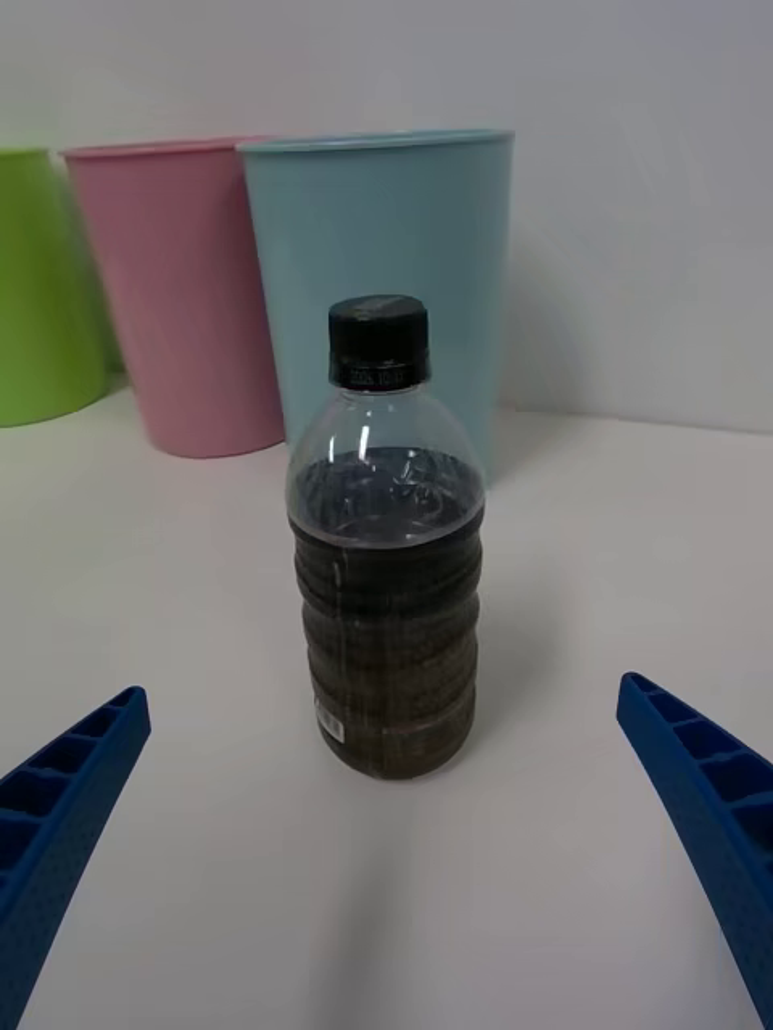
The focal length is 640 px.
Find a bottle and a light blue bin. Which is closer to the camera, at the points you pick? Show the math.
Bottle: pixel (388, 547), depth ≈ 19.6 cm
Light blue bin: pixel (388, 272), depth ≈ 34.1 cm
Compare the depths: 19.6 < 34.1
Closer: bottle
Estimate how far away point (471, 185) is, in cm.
33.0
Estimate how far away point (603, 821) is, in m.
0.240
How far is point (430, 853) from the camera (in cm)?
23.3
